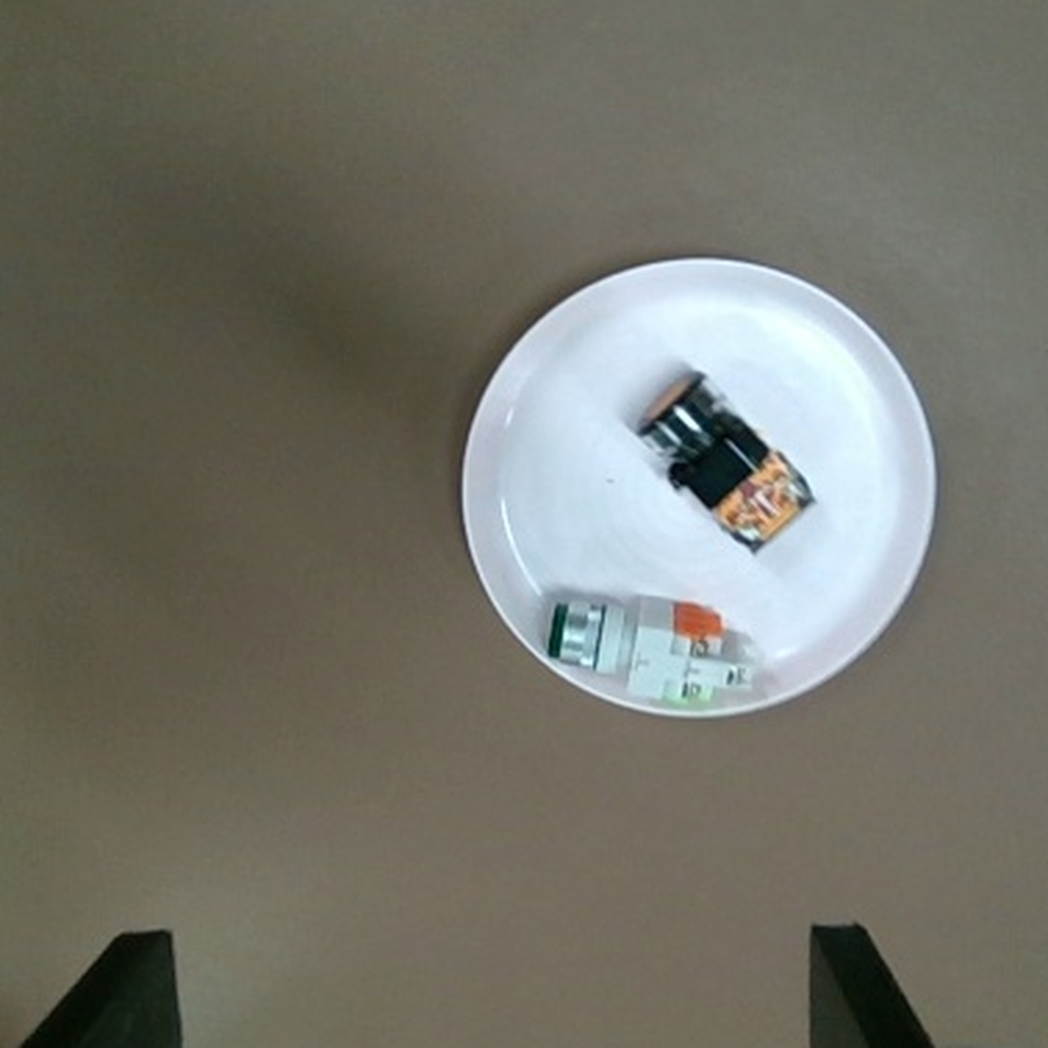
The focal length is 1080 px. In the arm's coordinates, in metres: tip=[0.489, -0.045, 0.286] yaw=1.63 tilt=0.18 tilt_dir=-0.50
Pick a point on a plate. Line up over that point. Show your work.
Plate: pixel (572, 508)
Where the gripper would land: (597, 514)
Error right in the picture ≈ -0.010 m
Error up in the picture ≈ 0.003 m
Picture right, in the arm's axes = (cos(yaw), sin(yaw)) = (cos(1.63), sin(1.63)) = (-0.059, 0.998)
Picture up, in the arm's axes = (-sin(yaw), cos(yaw)) = (-0.998, -0.059)
Move = error right × picture right + error up × picture up = -0.010 × (-0.059, 0.998) + 0.003 × (-0.998, -0.059) = (-0.002, -0.010) m
Target = tip + move = (0.489, -0.045) + (-0.002, -0.010) = (0.487, -0.055) m
Length of the move = √((-0.002)² + (-0.010)²) = 0.010 m
Lined up to begin with (within 0.02 m)? 0.010 < 0.02, so yes
